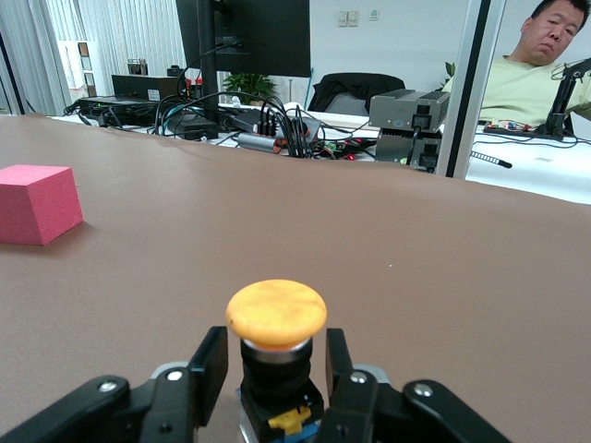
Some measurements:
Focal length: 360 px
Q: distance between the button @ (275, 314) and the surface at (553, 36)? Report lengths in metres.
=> 1.779 metres
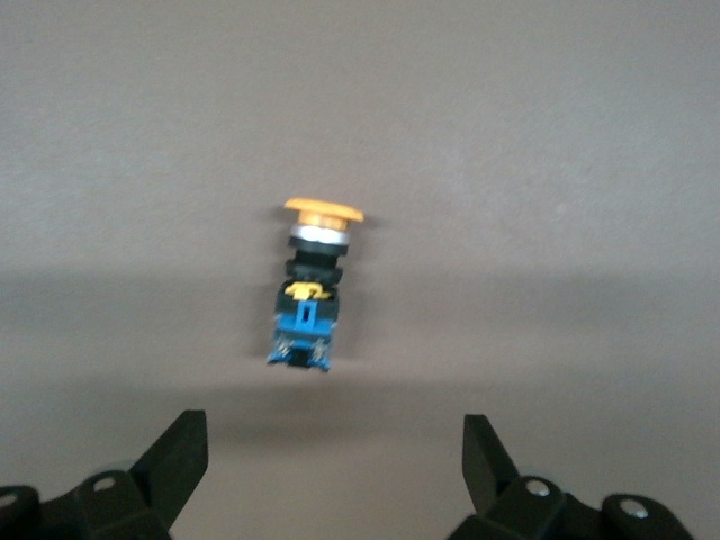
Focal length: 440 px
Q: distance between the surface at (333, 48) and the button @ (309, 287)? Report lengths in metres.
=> 0.127 metres
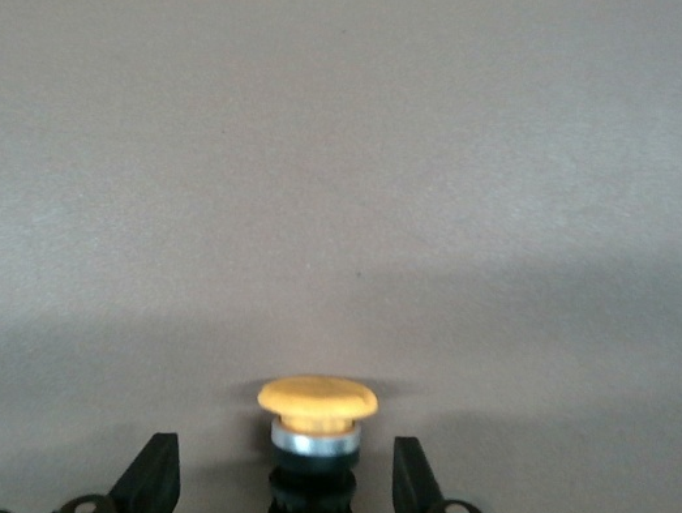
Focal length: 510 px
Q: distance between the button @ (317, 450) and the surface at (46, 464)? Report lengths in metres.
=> 0.106 metres
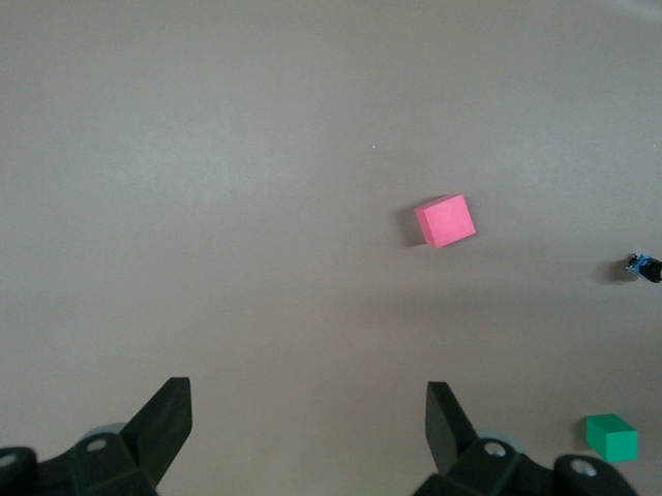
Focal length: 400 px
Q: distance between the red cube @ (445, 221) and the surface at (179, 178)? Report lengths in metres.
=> 0.402 metres
